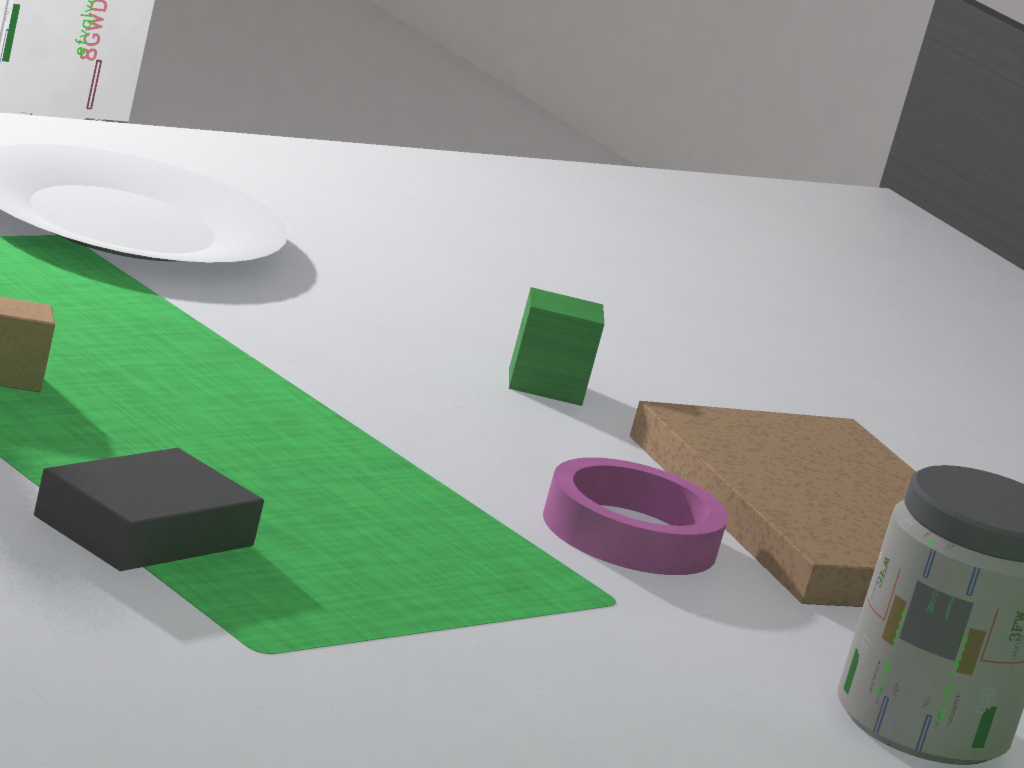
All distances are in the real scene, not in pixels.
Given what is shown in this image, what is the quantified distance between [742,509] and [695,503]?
1.20 inches

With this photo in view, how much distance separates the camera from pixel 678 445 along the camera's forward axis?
1.786m

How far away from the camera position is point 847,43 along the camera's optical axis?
4844 millimetres

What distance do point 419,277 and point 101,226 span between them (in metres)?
0.214

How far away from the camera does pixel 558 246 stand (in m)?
2.172

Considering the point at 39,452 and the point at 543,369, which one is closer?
the point at 39,452

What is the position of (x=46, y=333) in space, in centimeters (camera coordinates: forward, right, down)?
(165.6, -24.8, -2.7)

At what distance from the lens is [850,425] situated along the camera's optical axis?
1884 millimetres

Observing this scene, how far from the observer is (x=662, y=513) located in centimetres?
172.0

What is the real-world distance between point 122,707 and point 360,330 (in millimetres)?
581

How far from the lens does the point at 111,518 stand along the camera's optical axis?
1.478 meters

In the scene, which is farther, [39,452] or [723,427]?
[723,427]

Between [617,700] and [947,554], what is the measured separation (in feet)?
0.561

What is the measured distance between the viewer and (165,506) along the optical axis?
4.913ft

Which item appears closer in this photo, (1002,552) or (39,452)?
(1002,552)

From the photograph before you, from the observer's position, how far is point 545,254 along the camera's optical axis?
2.146m

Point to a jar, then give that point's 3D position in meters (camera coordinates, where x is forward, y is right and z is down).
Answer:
(944, 621), at (1.480, 0.206, 0.113)

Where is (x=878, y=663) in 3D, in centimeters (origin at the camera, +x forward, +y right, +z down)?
(150.5, 17.7, 13.5)
